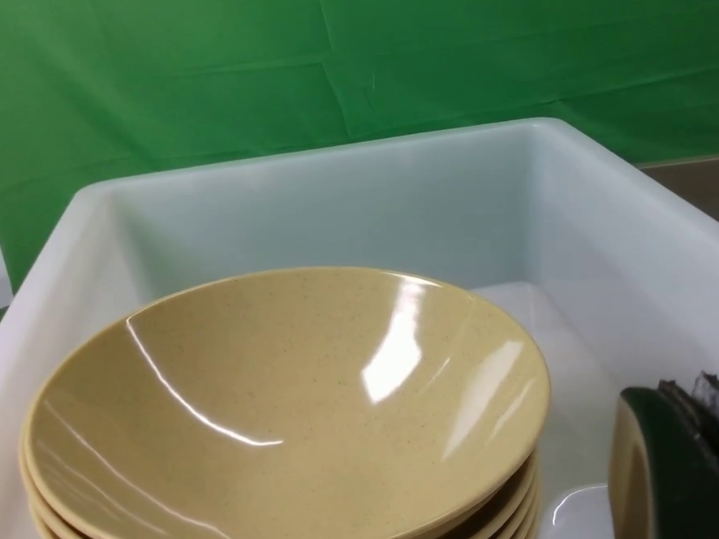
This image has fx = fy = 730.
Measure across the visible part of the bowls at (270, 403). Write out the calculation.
Real size ≈ 21.7 cm
Edges: (31, 403), (549, 403)
Apparent size = 549 − 31 = 518 px
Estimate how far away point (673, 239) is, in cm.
43.9
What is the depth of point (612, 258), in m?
0.520
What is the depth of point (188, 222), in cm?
60.5
